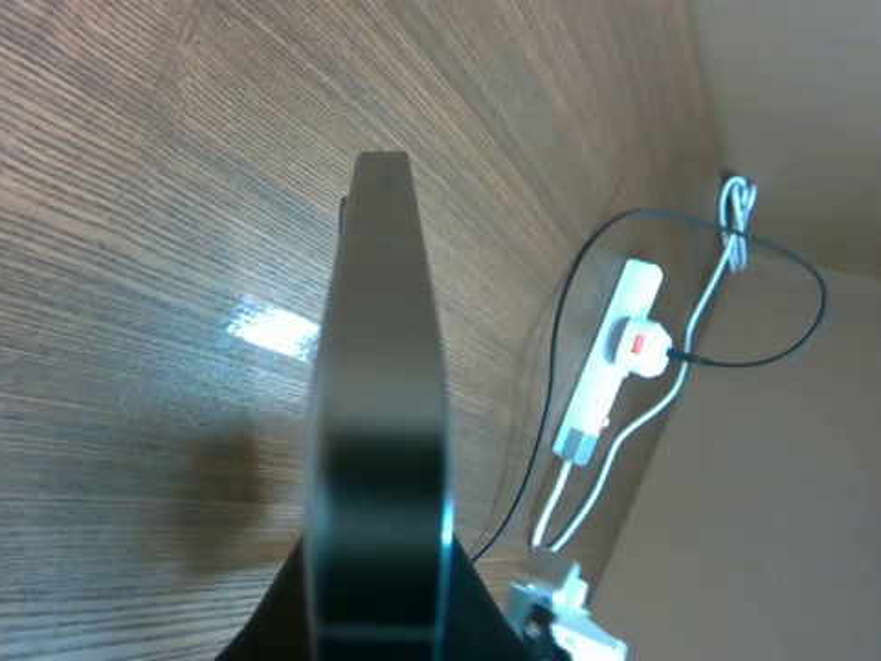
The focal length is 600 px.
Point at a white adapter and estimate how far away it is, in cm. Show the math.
Location: (630, 346)
Endpoints: (584, 464), (662, 273)
Span in the image = √((662 − 584)² + (464 − 273)²) = 206 px
Real span ≈ 19.9 cm
Distance = focal length × real span ÷ span in the image = 600 × 19.9 ÷ 206 = 58.0 cm
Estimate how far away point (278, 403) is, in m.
0.28
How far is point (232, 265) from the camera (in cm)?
24.0
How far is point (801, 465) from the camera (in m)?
0.80
